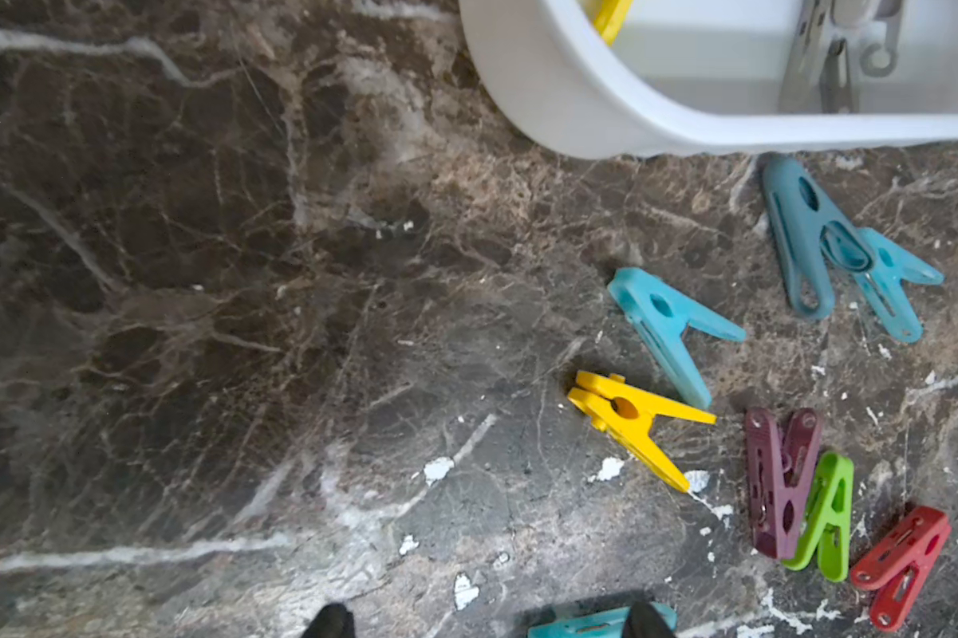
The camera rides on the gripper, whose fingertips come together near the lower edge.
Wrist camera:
1. Specify the displacement of the fingertips to the teal clothespin at column 660, row 310, resolved along the gripper's left-right, up-down and forward-back axes. Roughly is fine.
Right: 0.06 m, up: 0.01 m, forward: 0.10 m
2. Sideways, where's the coral clothespin at column 893, row 569 compared to the fingertips? Roughly is fine.
Right: 0.18 m
3. left or right to line up w/ the yellow clothespin at column 622, row 410?
Right
4. Is the coral clothespin at column 893, row 569 still farther away than 0.2 m along the line the tool tip is pointing?
No
5. How far ahead along the tool axis is the yellow clothespin at column 622, row 410 from the TCP? Roughly is fine.
0.09 m
